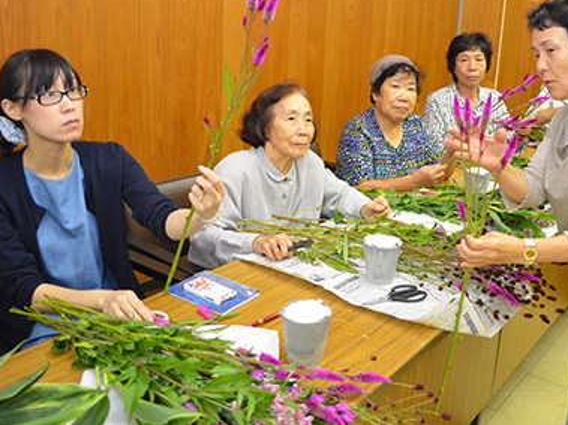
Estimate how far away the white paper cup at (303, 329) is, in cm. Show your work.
Edge pixels: (306, 299), (306, 366)
Real size across the line of sight ≈ 13.9 cm
Size in the image = 366 − 299 = 67 px
Focal length ≈ 630 px
Depth = focal length × real size / size in the image = 630 × 13.9 / 67 = 130.7 cm
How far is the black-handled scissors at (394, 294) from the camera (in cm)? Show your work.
Edge pixels: (372, 300), (425, 298)
Real size across the line of sight ≈ 13.9 cm
Size in the image = √((425 − 372)² + (300 − 298)²) = 53 px
Depth = focal length × real size / size in the image = 630 × 13.9 / 53 = 165.2 cm
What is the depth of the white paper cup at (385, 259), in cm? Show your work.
Edge pixels: (382, 234), (382, 285)
Real size across the line of sight ≈ 13.8 cm
Size in the image = 285 − 234 = 51 px
Depth = focal length × real size / size in the image = 630 × 13.8 / 51 = 170.5 cm
